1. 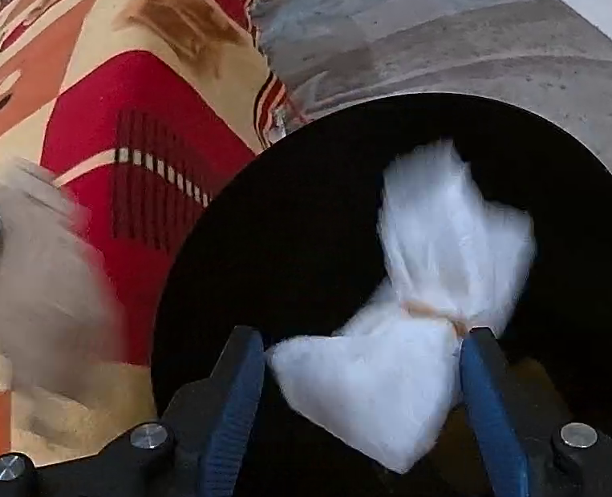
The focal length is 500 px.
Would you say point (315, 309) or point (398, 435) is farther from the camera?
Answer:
Looks like point (315, 309).
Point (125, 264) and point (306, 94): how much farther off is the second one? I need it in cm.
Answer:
Around 77.6 centimeters deeper.
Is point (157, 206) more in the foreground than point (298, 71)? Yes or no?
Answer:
yes
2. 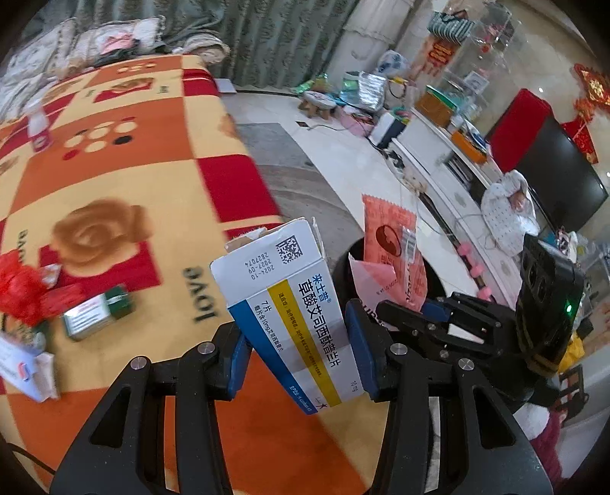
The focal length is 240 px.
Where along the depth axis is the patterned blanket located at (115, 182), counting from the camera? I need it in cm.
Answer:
That's 22.6 centimeters.
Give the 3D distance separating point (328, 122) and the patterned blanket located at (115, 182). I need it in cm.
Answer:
Best guess: 177.1 centimeters.
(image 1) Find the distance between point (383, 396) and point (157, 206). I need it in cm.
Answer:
Close to 20.2 centimeters.
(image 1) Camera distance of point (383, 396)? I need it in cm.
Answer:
About 12.6 centimeters.
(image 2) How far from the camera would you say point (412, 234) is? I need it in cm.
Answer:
It's 13.4 centimeters away.
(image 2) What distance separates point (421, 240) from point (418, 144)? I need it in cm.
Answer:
Around 74.2 centimeters.
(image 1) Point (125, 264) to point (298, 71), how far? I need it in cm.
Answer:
That's roughly 92.9 centimeters.
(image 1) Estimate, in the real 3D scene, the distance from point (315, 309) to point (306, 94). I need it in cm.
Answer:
I'd say 83.0 centimeters.
